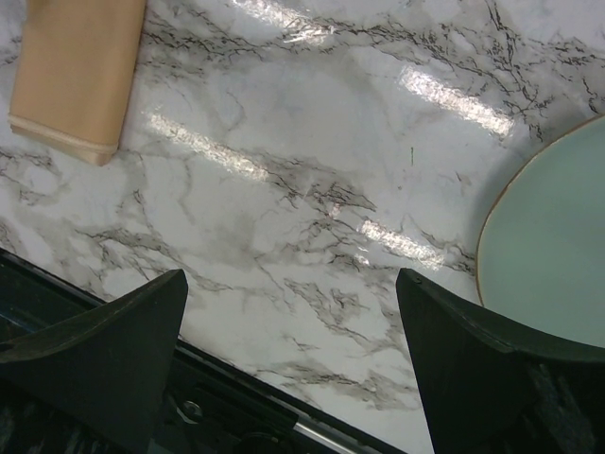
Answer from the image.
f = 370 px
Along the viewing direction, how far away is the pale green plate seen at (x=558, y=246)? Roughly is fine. 265 mm
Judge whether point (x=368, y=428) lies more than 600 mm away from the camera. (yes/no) No
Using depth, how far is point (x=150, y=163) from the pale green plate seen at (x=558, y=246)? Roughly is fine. 323 mm
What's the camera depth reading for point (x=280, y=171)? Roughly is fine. 293 mm
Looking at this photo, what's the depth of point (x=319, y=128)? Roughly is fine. 276 mm
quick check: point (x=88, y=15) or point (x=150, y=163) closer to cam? Point (x=88, y=15)
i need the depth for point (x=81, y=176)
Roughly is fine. 327 mm
